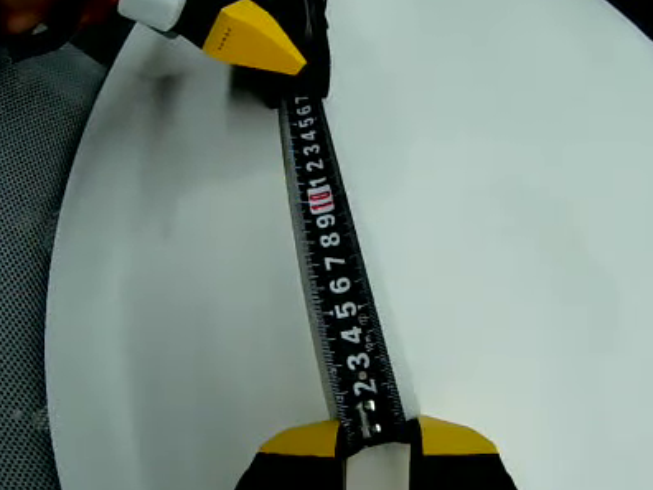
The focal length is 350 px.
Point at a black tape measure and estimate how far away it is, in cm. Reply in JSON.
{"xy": [347, 330], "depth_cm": 11.9}
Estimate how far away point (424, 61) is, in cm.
19.7
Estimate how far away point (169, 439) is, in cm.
11.7
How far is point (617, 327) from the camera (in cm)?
13.7
